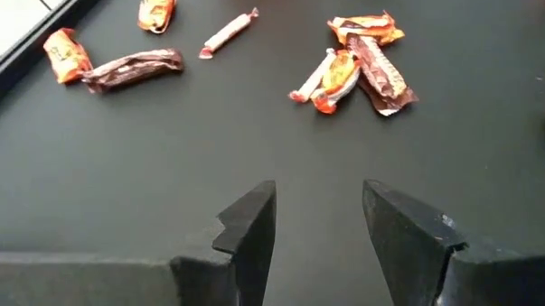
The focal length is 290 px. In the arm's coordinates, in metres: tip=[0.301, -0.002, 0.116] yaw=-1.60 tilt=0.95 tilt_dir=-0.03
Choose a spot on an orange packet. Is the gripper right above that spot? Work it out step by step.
Orange packet: at (376, 26)
Going straight down, the gripper lands at: (306, 268)
Error right in the image ≈ 0.081 m
Error up in the image ≈ 0.237 m
Image right, in the arm's axes = (cos(yaw), sin(yaw)) = (cos(-1.60), sin(-1.60)) = (-0.029, -1.000)
Image up, in the arm's axes = (-sin(yaw), cos(yaw)) = (1.000, -0.029)
Move = error right × image right + error up × image up = 0.081 × (-0.029, -1.000) + 0.237 × (1.000, -0.029) = (0.235, -0.088) m
Target = tip + move = (0.301, -0.002) + (0.235, -0.088) = (0.536, -0.090) m
Length of the move = √(0.235² + (-0.088)²) = 0.251 m
Lined up (within 0.02 m)? 0.251 ≥ 0.02, so no
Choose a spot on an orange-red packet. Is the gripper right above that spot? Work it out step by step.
Orange-red packet: at (70, 63)
Going straight down, the gripper lands at: (306, 268)
Error right in the image ≈ -0.247 m
Error up in the image ≈ 0.203 m
Image right, in the arm's axes = (cos(yaw), sin(yaw)) = (cos(-1.60), sin(-1.60)) = (-0.029, -1.000)
Image up, in the arm's axes = (-sin(yaw), cos(yaw)) = (1.000, -0.029)
Move = error right × image right + error up × image up = -0.247 × (-0.029, -1.000) + 0.203 × (1.000, -0.029) = (0.210, 0.241) m
Target = tip + move = (0.301, -0.002) + (0.210, 0.241) = (0.511, 0.239) m
Length of the move = √(0.210² + 0.241²) = 0.320 m
Lined up (within 0.02 m)? 0.320 ≥ 0.02, so no
